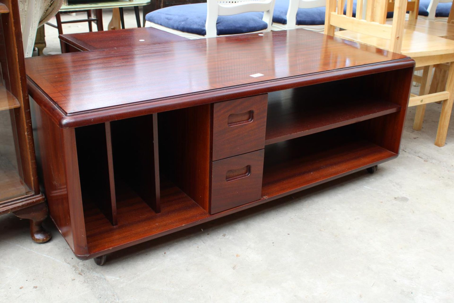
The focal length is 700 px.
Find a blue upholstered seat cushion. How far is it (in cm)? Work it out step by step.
Position in the image: (198, 20)
Edge pixels: (145, 16), (267, 24)
Apparent size = sqrt((267 - 145)^2 + (24 - 16)^2) = 122 px
Real size: about 53.8 cm
Depth = focal length * real size / apparent size = 700 * 53.8 / 122 = 308.7 cm
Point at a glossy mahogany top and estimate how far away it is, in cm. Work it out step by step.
Position in the image: (192, 70)
Edge pixels: (29, 86), (405, 56)
Apparent size = sqrt((405 - 29)^2 + (86 - 56)^2) = 377 px
Real size: about 110.8 cm
Depth = focal length * real size / apparent size = 700 * 110.8 / 377 = 205.7 cm
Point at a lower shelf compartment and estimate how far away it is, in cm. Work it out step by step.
Position in the image: (315, 163)
Edge pixels: (263, 173), (396, 153)
Apparent size = sqrt((396 - 263)^2 + (173 - 153)^2) = 134 px
Real size: about 44.8 cm
Depth = focal length * real size / apparent size = 700 * 44.8 / 134 = 234.0 cm
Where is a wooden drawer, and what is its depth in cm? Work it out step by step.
Position in the image: (238, 126)
Edge pixels: (212, 160), (264, 94)
Apparent size = sqrt((264 - 212)^2 + (160 - 94)^2) = 84 px
Real size: about 23.4 cm
Depth = focal length * real size / apparent size = 700 * 23.4 / 84 = 195.0 cm
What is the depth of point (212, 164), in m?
1.948
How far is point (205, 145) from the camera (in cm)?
194.7
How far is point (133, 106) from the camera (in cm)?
176.9
